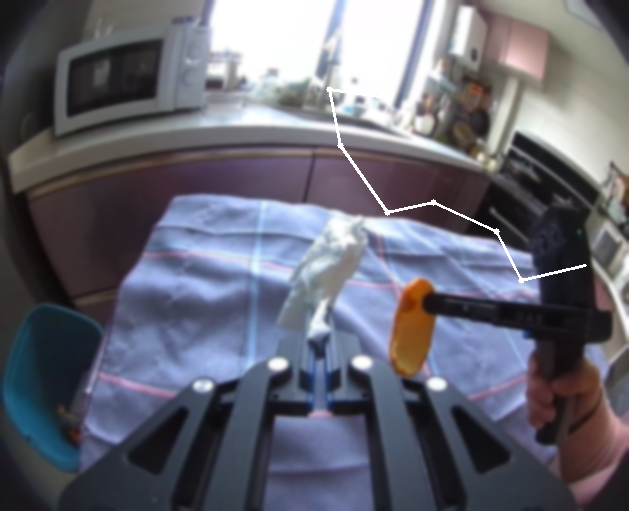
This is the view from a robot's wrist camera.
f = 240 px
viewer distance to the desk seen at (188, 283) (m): 0.199
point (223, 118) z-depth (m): 0.471
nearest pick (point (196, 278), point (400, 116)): point (196, 278)
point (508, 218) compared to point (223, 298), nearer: point (223, 298)
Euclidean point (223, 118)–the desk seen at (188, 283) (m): 0.446
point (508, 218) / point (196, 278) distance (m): 1.772
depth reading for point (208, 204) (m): 0.305
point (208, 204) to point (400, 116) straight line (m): 1.655
